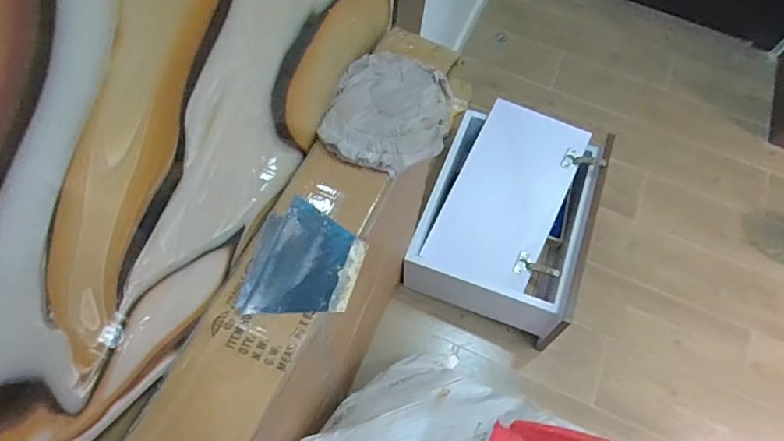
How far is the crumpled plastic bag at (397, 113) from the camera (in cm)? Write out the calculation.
Edge pixels: (415, 59), (365, 168)
Real span ≈ 15.1 cm
Apparent span = √((415 − 365)² + (168 − 59)²) = 120 px
Focal length ≈ 490 px
Depth = focal length × real span / apparent span = 490 × 15.1 / 120 = 61.7 cm
